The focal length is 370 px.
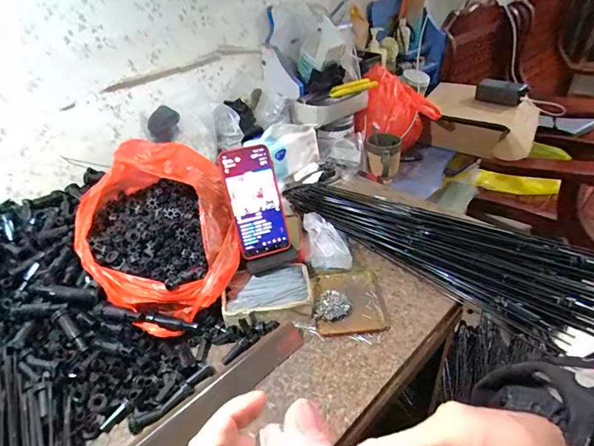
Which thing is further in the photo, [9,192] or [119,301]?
[9,192]

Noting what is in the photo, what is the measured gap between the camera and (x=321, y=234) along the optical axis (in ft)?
1.98

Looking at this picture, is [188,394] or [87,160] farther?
[87,160]

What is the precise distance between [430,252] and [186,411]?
0.42m

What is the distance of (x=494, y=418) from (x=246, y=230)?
40.1 centimetres

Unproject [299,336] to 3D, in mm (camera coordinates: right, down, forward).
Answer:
(4, 154, 504)

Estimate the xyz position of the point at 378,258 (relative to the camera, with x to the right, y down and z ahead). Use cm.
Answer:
(14.1, 6.1, 63.9)

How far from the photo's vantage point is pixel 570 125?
5.944 feet

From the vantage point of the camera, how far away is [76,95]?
0.70 meters

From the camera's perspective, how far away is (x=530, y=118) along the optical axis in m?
1.09

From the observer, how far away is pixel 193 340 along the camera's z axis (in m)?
0.52

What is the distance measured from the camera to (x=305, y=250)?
61.3cm

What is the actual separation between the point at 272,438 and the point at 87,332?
0.43 meters

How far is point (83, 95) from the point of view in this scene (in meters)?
0.71

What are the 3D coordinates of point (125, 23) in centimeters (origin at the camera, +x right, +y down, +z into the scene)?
(-32.4, -37.6, 70.8)

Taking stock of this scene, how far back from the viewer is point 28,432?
15.44 inches

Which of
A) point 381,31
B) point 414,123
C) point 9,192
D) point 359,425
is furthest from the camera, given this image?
point 381,31

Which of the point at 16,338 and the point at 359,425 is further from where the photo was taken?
the point at 16,338

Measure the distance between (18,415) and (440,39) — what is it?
1.56m

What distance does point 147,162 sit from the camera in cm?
55.1

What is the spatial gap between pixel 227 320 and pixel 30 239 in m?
0.36

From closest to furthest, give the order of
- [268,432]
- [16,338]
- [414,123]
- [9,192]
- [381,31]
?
[268,432] → [16,338] → [9,192] → [414,123] → [381,31]

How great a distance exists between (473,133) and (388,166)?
279mm
